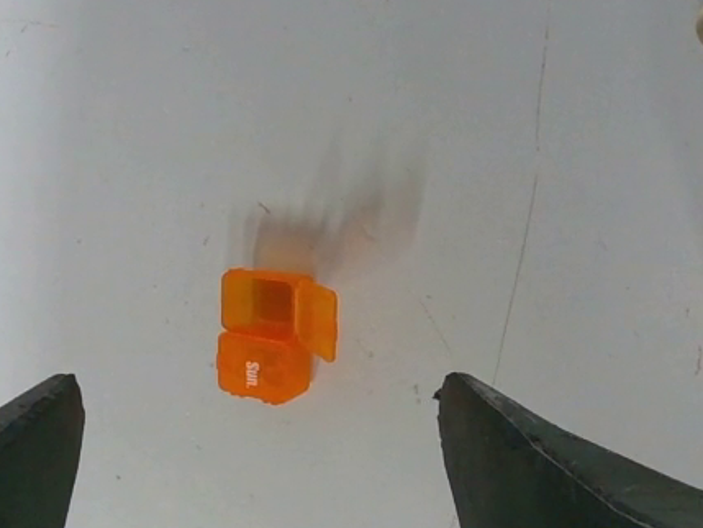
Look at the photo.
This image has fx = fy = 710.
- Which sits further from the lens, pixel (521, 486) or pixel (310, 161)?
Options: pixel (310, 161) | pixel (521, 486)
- pixel (310, 161)
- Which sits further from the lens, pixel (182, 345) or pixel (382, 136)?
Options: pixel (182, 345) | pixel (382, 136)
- pixel (182, 345)
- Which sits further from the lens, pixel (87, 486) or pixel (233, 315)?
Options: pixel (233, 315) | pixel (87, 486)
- pixel (87, 486)
